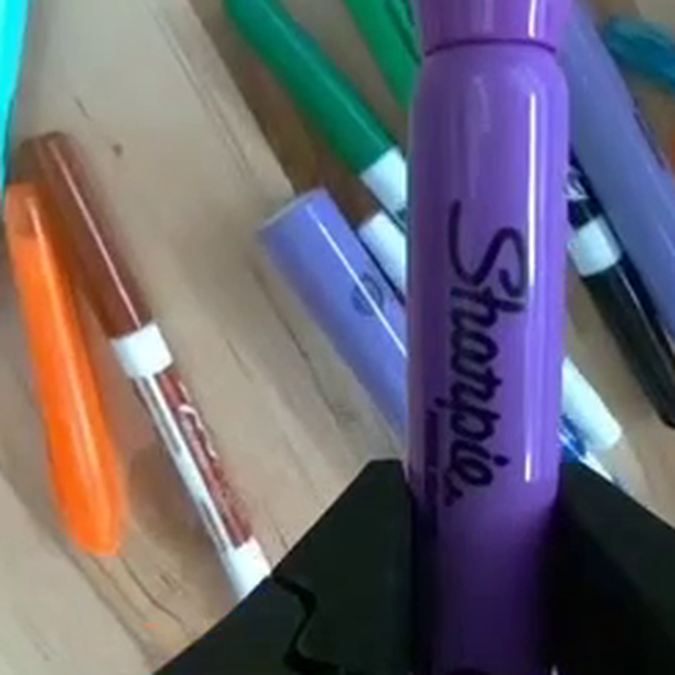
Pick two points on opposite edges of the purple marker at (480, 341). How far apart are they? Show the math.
True size ≈ 1.5 cm
Endpoints: (411, 341), (560, 341)
Size in pixels = 560 − 411 = 149 px
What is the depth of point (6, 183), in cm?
19.2
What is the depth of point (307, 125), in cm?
20.0
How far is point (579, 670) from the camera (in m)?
0.084
